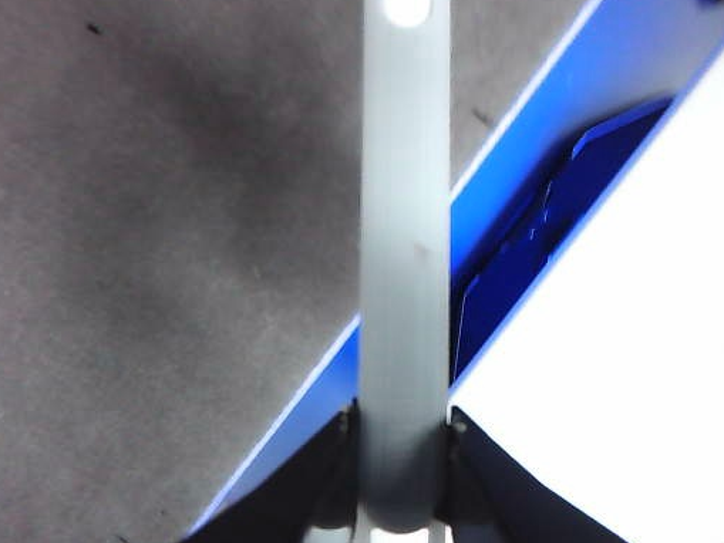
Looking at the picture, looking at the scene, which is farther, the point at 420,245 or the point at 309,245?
the point at 309,245

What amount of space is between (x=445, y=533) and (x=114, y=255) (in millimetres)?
196

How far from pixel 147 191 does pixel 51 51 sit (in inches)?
2.65

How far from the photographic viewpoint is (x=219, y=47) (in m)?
0.26

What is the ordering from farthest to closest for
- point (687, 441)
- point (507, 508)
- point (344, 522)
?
1. point (687, 441)
2. point (344, 522)
3. point (507, 508)

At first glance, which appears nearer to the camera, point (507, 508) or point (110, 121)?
point (507, 508)

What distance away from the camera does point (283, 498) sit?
0.09 meters

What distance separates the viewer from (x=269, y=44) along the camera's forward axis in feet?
0.86

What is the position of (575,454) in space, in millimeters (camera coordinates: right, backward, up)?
(81, -240, -70)

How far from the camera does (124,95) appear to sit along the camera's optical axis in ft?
0.88

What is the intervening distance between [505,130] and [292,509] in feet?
0.66

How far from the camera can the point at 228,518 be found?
0.288ft

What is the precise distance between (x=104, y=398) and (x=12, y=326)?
0.05 m

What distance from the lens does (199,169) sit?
26.5 centimetres

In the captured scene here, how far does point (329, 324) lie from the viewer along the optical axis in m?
0.26

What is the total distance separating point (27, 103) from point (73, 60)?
2.5 cm

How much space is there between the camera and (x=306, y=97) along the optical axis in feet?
0.85

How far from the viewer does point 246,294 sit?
263 millimetres

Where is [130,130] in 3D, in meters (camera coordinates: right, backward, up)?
(-0.092, -0.268, 0.056)

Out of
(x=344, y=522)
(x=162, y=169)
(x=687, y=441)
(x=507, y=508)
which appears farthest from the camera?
(x=162, y=169)

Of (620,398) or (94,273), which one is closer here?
(620,398)

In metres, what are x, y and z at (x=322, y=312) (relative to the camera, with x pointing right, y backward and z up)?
(-0.016, -0.260, -0.016)
